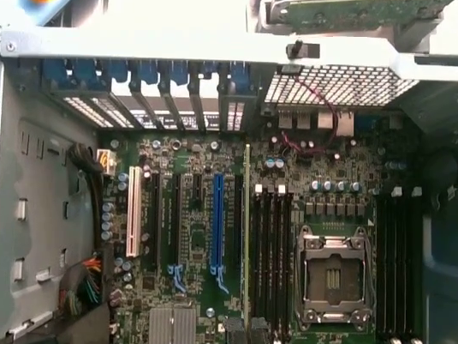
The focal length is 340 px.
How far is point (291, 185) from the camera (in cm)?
34.1
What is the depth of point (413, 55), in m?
0.211
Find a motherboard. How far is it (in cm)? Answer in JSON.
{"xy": [227, 226], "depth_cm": 33.8}
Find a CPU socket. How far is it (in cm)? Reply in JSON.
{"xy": [331, 272], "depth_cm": 33.5}
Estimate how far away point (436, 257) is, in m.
0.325
